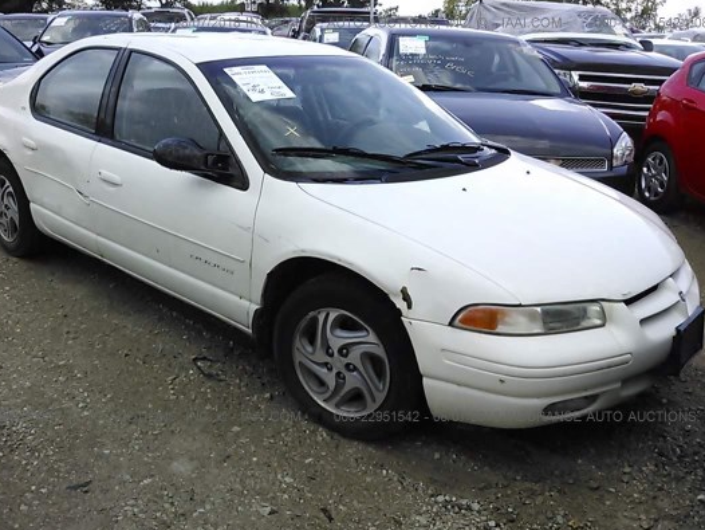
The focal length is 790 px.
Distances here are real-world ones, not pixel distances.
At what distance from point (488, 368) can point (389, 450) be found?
62cm

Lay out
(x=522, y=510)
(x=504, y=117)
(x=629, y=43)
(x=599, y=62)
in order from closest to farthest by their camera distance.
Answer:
(x=522, y=510) → (x=504, y=117) → (x=599, y=62) → (x=629, y=43)

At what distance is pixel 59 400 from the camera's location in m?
3.44

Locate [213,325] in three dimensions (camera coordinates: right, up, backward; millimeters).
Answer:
(-750, -326, -4260)

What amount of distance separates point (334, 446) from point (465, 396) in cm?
63

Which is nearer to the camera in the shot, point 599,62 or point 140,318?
point 140,318

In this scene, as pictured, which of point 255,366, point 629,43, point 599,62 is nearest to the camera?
point 255,366

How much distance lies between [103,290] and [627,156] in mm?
3887

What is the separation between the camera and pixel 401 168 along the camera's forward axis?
3.47 metres

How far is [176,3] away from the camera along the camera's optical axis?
53.9 meters

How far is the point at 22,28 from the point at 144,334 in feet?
42.1

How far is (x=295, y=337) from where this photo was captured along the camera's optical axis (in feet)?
10.7

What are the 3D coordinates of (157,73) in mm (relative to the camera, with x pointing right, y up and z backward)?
(-979, 962, -3937)

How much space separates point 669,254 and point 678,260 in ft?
0.25

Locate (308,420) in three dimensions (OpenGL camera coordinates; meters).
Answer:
(-0.18, -0.66, -3.34)

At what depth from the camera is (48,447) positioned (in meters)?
3.09

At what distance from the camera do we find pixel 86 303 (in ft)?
14.6

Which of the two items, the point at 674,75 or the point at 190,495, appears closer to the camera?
the point at 190,495

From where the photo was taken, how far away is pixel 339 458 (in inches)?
122

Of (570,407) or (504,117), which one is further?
(504,117)

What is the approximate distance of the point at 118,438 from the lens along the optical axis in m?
3.18

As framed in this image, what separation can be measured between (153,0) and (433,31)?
165 ft

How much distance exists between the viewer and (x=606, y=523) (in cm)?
278
